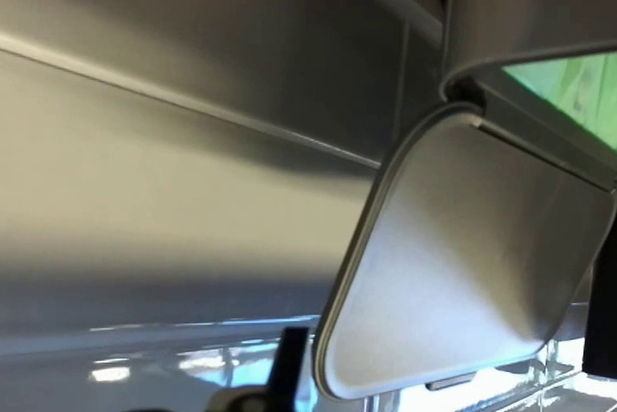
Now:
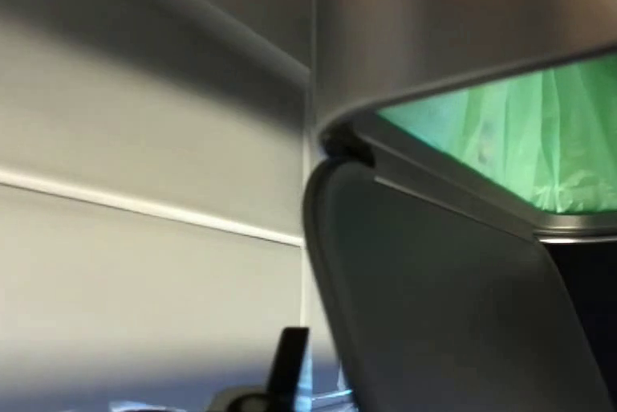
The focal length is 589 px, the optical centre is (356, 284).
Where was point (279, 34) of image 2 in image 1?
out of view
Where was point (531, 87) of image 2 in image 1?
out of view
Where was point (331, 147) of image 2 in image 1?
[451, 91]
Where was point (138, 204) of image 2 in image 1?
[258, 124]
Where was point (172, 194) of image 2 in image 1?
[286, 117]
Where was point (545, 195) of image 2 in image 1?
out of view
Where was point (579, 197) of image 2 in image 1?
out of view
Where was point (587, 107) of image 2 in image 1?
out of view
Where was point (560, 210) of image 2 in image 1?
out of view
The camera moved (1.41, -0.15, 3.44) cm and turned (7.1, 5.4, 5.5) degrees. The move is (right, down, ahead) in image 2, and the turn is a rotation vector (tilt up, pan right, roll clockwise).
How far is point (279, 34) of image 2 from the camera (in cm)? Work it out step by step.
In image 1: out of view, so can't triangulate
Depth by eye: about 32.3 cm
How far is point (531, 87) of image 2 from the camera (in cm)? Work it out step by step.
In image 1: out of view, so can't triangulate
Depth by eye: about 29.5 cm
